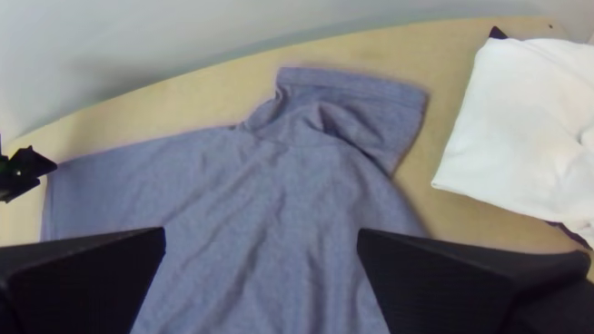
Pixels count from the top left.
**What's the camera's distance to the point at 155,60? Report lengths in inches. Roughly is fine. Format: JSON**
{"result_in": 17}

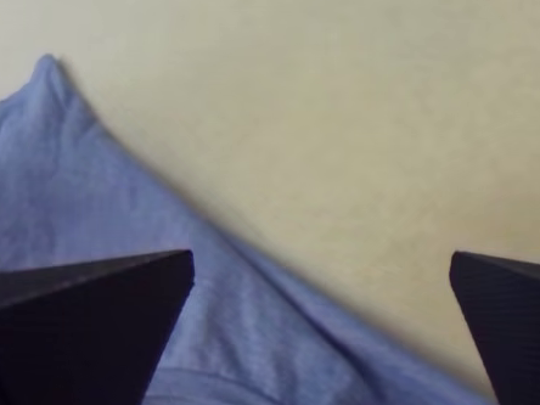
**What's the camera's distance to the t-shirt at pixel 155,224? Report lengths in inches. Roughly is fine. Format: JSON**
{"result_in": 10}

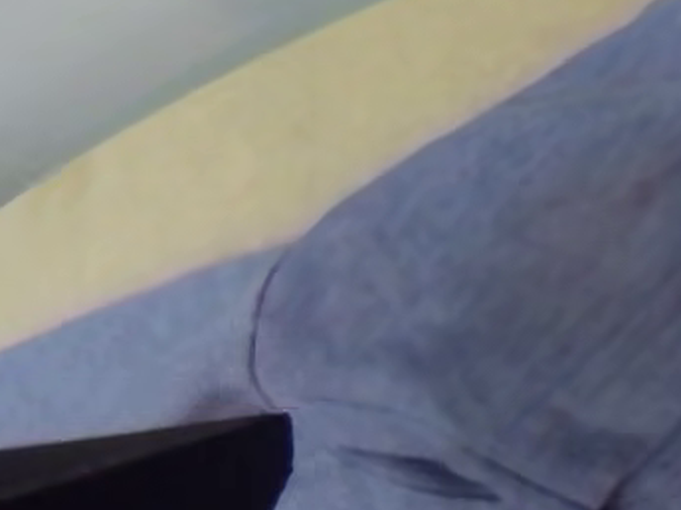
**What's the camera's distance to the point at 270,236? Report lengths in inches. Roughly is fine. Format: JSON**
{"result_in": 8}

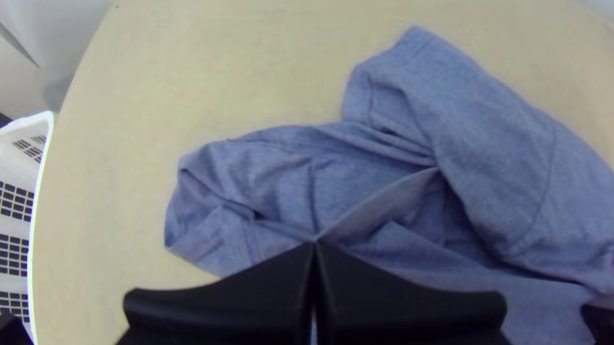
**What's the camera's distance to the point at 500,81? Report lengths in inches. Roughly is fine. Format: JSON**
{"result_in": 8}

